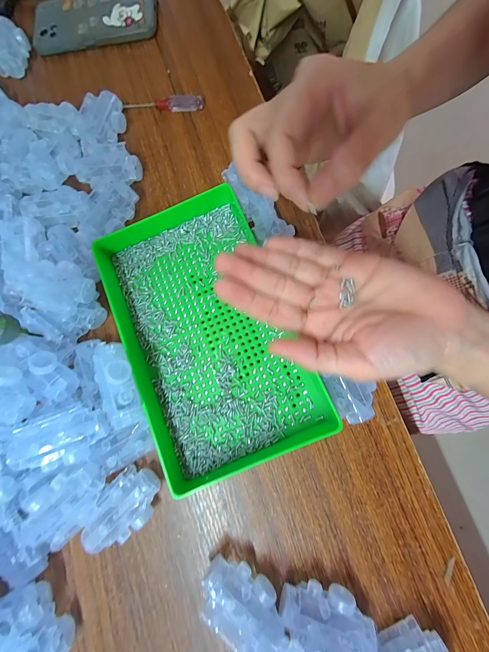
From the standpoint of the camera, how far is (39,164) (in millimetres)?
273

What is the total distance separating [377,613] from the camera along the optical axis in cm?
22.4

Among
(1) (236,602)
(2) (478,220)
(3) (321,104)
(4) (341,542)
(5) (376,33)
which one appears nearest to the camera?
(3) (321,104)

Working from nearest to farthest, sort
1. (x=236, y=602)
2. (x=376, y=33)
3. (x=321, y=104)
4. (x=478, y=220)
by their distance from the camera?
(x=321, y=104), (x=236, y=602), (x=478, y=220), (x=376, y=33)

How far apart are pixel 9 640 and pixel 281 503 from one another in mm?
240

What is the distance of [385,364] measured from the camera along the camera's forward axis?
15.9 cm

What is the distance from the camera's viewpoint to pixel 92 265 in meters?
0.271

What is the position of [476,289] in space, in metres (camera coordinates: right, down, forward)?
(0.244, -0.039, 0.281)

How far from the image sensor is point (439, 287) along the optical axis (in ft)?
0.539

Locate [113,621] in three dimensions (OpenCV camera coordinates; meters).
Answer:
(-0.118, 0.266, 0.242)

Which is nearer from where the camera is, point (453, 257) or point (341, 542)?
point (341, 542)

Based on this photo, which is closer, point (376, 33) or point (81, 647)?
point (81, 647)

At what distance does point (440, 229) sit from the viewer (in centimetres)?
32.2

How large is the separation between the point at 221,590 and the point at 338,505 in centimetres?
11.7

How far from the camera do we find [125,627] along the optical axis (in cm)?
24.1

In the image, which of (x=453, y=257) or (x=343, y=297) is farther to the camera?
(x=453, y=257)

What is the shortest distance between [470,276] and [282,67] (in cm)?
72.9

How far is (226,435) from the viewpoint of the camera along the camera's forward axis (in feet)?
0.806

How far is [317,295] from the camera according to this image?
18.4 cm

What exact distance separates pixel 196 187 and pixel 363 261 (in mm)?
215

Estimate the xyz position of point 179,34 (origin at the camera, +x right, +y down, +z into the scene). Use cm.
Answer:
(-8.4, -37.6, 33.4)

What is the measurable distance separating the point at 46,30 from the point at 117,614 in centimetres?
66.4

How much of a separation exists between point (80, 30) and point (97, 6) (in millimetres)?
37
